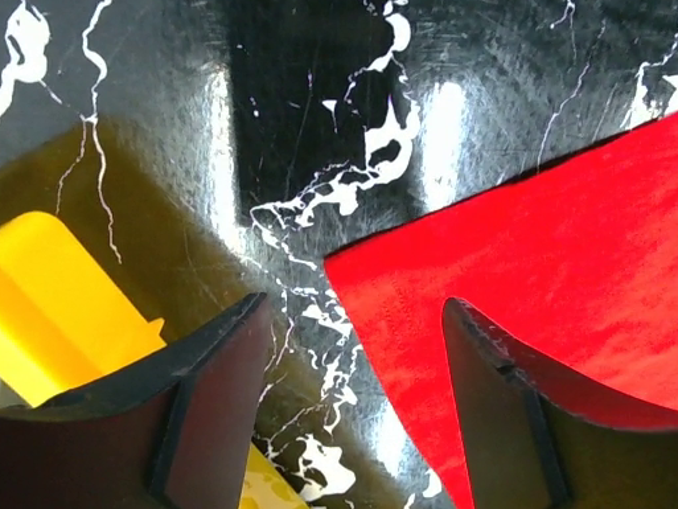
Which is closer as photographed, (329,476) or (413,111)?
(413,111)

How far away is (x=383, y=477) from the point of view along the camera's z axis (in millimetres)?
233

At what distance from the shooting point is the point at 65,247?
0.160 m

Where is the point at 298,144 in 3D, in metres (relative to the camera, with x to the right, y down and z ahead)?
(-0.013, -0.034, 0.159)

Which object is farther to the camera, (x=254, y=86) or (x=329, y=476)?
(x=329, y=476)

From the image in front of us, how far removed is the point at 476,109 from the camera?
0.509 ft

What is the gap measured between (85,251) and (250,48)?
8.4cm

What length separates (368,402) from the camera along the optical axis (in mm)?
211

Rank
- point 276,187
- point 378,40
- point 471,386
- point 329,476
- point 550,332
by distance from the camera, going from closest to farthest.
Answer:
1. point 471,386
2. point 378,40
3. point 276,187
4. point 550,332
5. point 329,476

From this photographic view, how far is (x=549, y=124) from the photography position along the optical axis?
0.158 m

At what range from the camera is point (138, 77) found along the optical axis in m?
0.149

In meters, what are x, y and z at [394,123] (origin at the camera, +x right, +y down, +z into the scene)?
(0.017, -0.040, 0.157)

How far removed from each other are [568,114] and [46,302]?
16.0cm

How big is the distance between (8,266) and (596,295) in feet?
0.621

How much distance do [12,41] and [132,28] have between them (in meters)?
0.034

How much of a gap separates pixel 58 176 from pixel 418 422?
0.532 ft

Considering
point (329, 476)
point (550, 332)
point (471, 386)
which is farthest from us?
point (329, 476)

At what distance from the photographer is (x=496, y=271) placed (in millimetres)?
183

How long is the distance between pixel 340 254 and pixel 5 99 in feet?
0.362

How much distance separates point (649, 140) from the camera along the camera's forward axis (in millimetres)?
160

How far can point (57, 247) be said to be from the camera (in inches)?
6.17

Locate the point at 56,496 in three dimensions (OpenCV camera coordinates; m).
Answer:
(-0.029, 0.025, 0.055)

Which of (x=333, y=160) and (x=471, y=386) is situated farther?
(x=333, y=160)
